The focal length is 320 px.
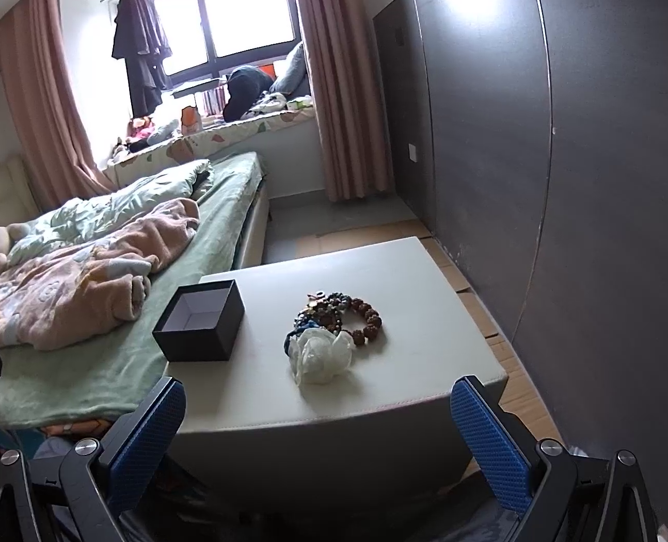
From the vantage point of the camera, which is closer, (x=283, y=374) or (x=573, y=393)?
(x=283, y=374)

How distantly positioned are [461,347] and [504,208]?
2.074ft

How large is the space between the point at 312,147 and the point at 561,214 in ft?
5.25

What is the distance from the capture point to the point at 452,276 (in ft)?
3.95

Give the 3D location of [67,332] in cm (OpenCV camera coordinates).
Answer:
(-50.9, 11.1, 44.4)

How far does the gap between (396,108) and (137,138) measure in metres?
2.04

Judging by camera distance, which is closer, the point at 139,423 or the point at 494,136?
the point at 139,423

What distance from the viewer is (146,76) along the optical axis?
168.8 cm

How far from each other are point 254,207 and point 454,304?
1.19 m

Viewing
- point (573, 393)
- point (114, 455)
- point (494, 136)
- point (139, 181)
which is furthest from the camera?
point (139, 181)

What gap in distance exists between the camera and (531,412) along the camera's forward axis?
65.8 cm

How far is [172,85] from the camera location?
2.27 meters

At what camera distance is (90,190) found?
1664 millimetres

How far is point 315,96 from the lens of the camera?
5.193ft

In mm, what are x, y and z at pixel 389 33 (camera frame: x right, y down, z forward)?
(308, -1249, 1312)

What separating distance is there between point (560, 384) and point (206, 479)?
2.603ft

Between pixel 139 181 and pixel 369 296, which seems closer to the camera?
pixel 369 296

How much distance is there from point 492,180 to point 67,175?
2472mm

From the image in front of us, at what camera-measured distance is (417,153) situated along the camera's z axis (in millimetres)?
1463

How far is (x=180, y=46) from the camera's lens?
82.69 inches

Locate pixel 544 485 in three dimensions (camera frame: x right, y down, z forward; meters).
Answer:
(0.049, 0.047, 0.048)

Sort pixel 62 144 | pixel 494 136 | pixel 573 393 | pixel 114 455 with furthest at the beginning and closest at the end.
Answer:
pixel 62 144, pixel 494 136, pixel 573 393, pixel 114 455

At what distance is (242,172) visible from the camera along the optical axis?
1.36m
